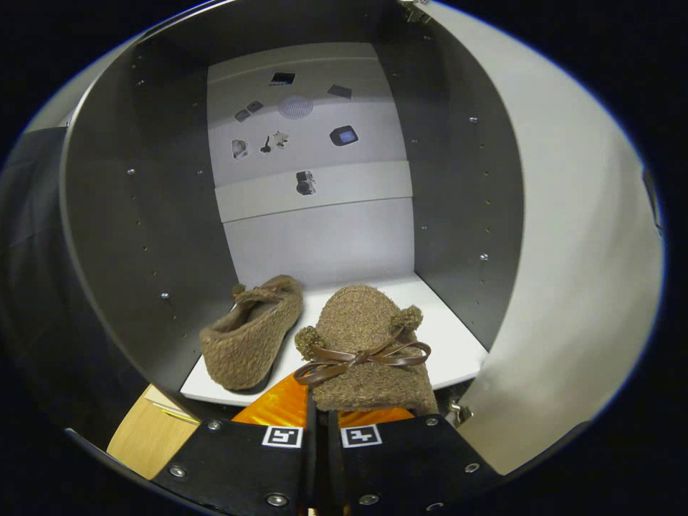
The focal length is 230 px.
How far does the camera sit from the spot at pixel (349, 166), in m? 0.367 meters
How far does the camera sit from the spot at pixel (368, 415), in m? 0.079 meters
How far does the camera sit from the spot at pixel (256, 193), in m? 0.367 meters
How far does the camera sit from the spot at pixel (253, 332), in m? 0.189 meters
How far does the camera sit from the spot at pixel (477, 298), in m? 0.229 meters
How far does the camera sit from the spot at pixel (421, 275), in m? 0.407 meters
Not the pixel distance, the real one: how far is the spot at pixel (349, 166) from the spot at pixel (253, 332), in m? 0.321 meters
